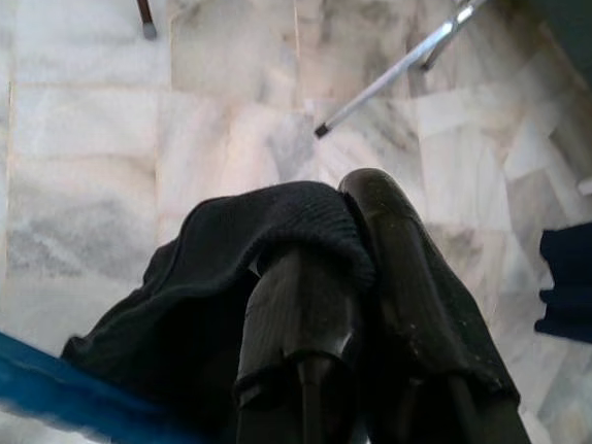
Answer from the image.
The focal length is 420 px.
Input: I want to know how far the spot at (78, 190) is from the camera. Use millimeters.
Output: Roughly 743 millimeters.
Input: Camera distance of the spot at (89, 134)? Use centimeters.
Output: Roughly 77.1 centimeters.
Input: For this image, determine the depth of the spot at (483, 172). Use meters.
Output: Roughly 1.176 meters.
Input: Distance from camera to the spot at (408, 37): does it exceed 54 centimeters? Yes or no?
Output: Yes.
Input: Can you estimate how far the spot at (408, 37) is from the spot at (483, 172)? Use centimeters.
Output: Roughly 42.9 centimeters.
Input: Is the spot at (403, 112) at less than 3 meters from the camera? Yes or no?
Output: Yes.
